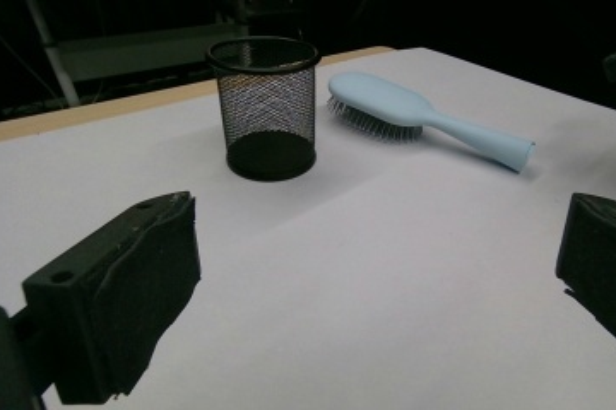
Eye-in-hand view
Taking depth into account, the brush handle @ column 497, row 144 and the light blue brush @ column 380, row 106 are 4.7 in apart.
The cup has a width of 2.9 in.
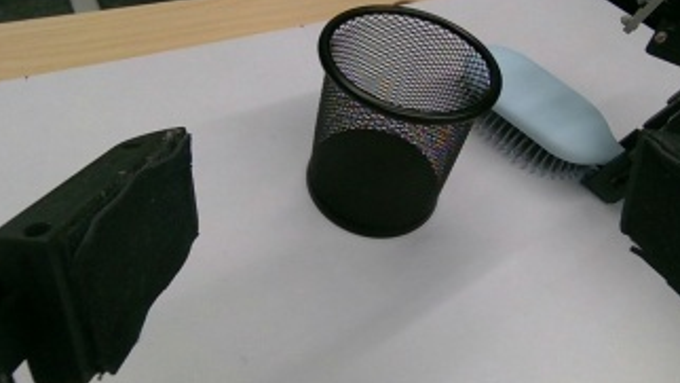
Taking depth into account, the cup @ column 412, row 77 and the light blue hairbrush @ column 545, row 128 are 3.9 in apart.
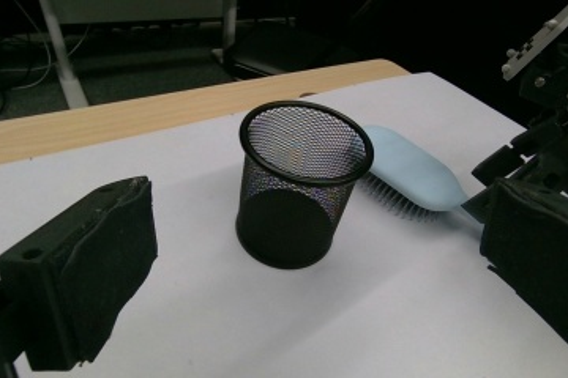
Taking depth into account, the cup @ column 306, row 145 and the light blue brush @ column 409, row 180 are 4.1 in apart.
